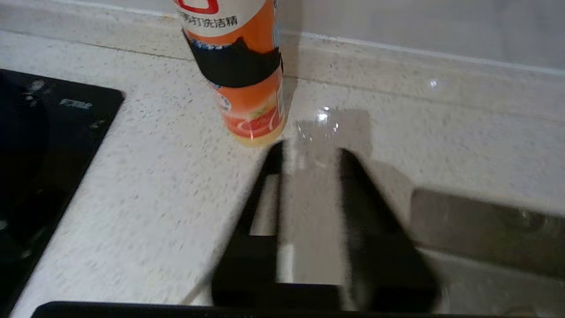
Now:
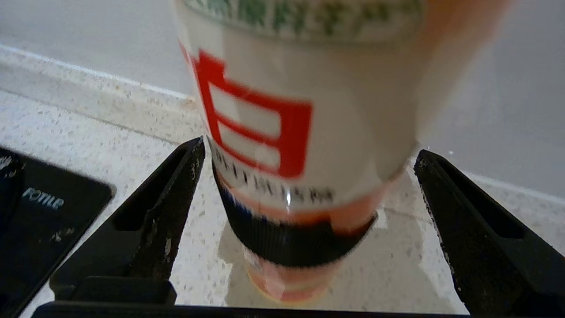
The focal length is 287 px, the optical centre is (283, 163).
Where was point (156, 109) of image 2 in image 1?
[141, 27]
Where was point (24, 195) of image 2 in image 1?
[61, 104]
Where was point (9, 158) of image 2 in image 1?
[42, 81]
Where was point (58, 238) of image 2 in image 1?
[95, 126]
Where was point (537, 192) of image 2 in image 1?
[414, 49]
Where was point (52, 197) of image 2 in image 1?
[82, 102]
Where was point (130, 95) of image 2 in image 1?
[119, 18]
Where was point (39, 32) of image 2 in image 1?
out of view
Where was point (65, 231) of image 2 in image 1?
[98, 122]
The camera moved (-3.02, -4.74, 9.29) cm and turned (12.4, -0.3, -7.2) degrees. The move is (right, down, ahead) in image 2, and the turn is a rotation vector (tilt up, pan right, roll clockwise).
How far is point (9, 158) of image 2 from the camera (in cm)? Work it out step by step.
Same point in image 1: (42, 81)
Lens distortion: small
Corrected for the turn = (42, 81) rotated by (-12.4, 0.3, 7.2) degrees = (63, 118)
Parallax in x = 63 - 9 = 54 px
Pixels from centre = 63 - 283 = -220 px
Depth = (focal length × move right - pixels from centre × move ahead) / parallax = (287 × (-3.02) - (-220) × 9.29) / 54 = (-866.74 - (-2043.8)) / 54 = 1177.06 / 54 = 21.8 cm
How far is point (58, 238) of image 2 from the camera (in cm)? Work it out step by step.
Same point in image 1: (95, 126)
Lens distortion: small
Corrected for the turn = (95, 126) rotated by (-12.4, 0.3, 7.2) degrees = (102, 165)
Parallax in y = 165 - 238 = -73 px
Pixels from centre = 165 - 163 = 2 px
Depth = (focal length × move down - pixels from centre × move ahead) / parallax = (287 × (-4.74) - 2 × 9.29) / (-73) = (-1360.38 - 18.58) / (-73) = -1378.96 / (-73) = 18.9 cm
